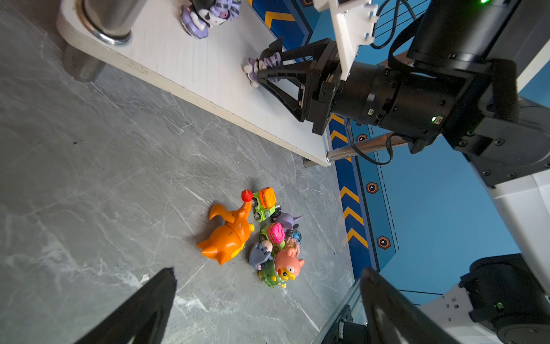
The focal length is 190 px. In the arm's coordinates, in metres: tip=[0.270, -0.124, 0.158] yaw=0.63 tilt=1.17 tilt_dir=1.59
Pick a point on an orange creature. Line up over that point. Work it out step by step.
Orange creature: pixel (222, 246)
Where the gripper would land: (134, 268)
Error right in the image ~ 0.072 m
Error up in the image ~ 0.018 m
Image right, in the arm's axes = (cos(yaw), sin(yaw)) = (cos(0.63), sin(0.63)) = (0.808, 0.589)
Image up, in the arm's axes = (-sin(yaw), cos(yaw)) = (-0.589, 0.808)
Move = error right * image right + error up * image up = 0.072 * (0.808, 0.589) + 0.018 * (-0.589, 0.808) = (0.048, 0.057) m
Target = tip + move = (0.270, -0.124) + (0.048, 0.057) = (0.318, -0.067) m
Length of the move = sqrt(0.048**2 + 0.057**2) = 0.075 m
Lined up before the move (within 0.02 m)? 0.075 >= 0.02, so no
